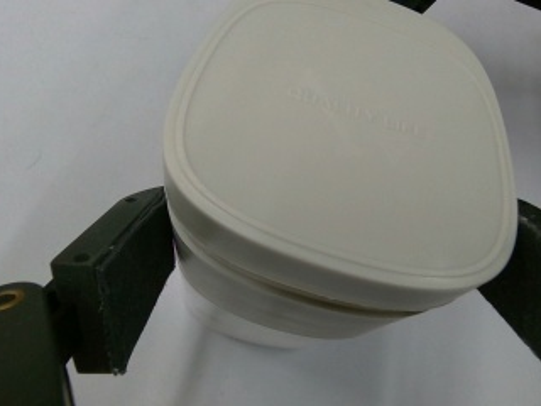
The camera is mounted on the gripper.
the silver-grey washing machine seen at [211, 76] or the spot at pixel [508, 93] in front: not in the image
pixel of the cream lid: [337, 134]
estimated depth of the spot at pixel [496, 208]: 70 mm
